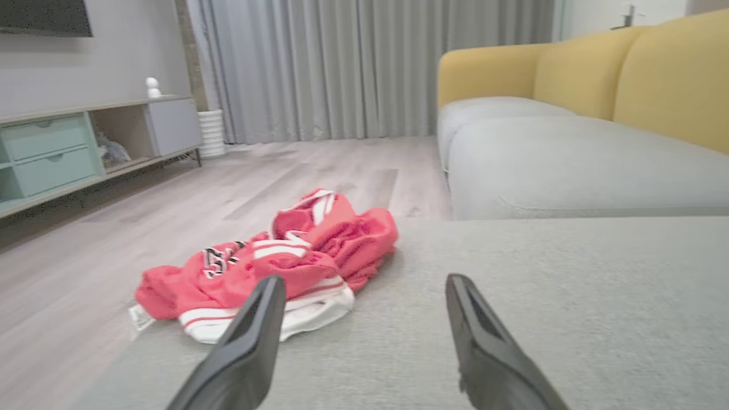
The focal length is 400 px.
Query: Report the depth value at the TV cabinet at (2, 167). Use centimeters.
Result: 160.2 cm, roughly.
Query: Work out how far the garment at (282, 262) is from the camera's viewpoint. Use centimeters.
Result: Roughly 29.1 cm.
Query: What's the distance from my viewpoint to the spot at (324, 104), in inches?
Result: The camera is 152.1 in from the spot at (324, 104).
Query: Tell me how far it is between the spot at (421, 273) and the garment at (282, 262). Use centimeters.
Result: I'd say 13.2 cm.
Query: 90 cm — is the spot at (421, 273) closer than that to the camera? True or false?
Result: True
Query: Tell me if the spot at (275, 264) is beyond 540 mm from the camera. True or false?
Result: False
